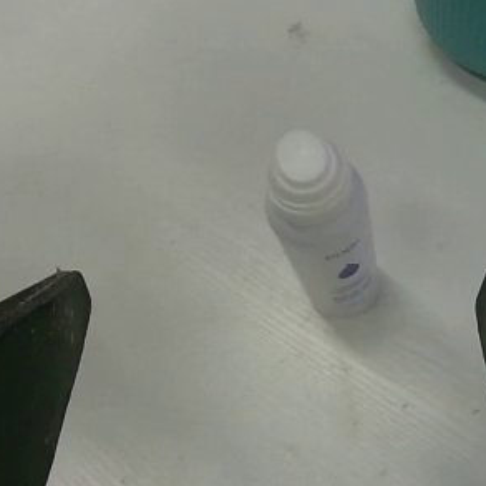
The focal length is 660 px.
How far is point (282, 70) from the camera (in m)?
0.448
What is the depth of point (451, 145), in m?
0.401
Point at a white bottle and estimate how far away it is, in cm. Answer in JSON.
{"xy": [314, 201], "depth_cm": 24.5}
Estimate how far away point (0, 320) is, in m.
0.110
